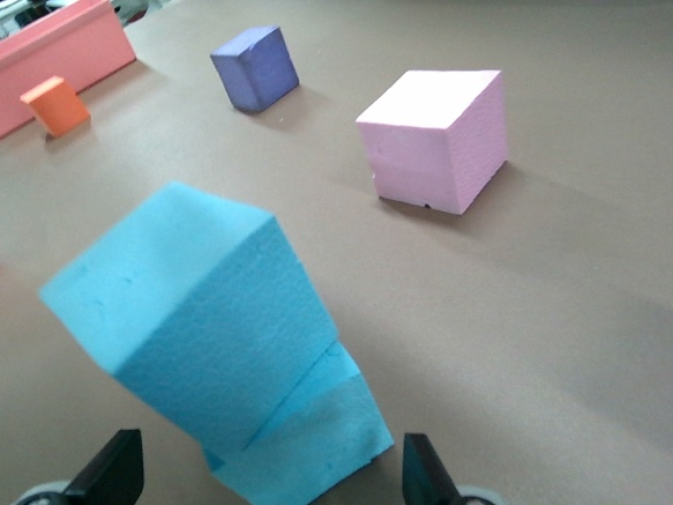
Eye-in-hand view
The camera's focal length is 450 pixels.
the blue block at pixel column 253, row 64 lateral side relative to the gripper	left
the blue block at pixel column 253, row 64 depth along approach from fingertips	32.8 centimetres
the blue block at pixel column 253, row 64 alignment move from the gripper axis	4.1 centimetres left, 24.6 centimetres up
